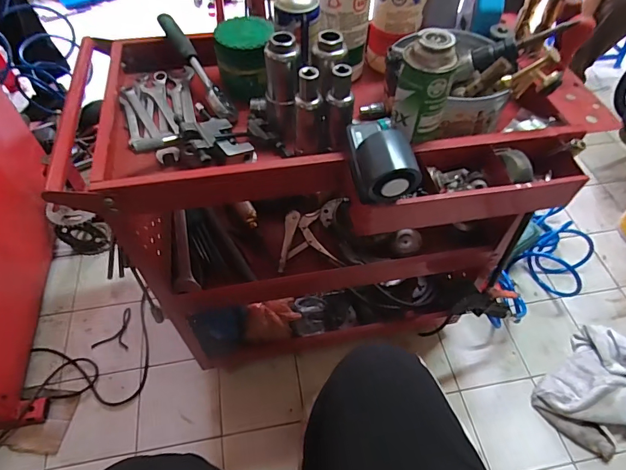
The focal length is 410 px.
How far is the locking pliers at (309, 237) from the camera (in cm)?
86.1
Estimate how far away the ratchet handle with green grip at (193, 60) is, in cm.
65.9
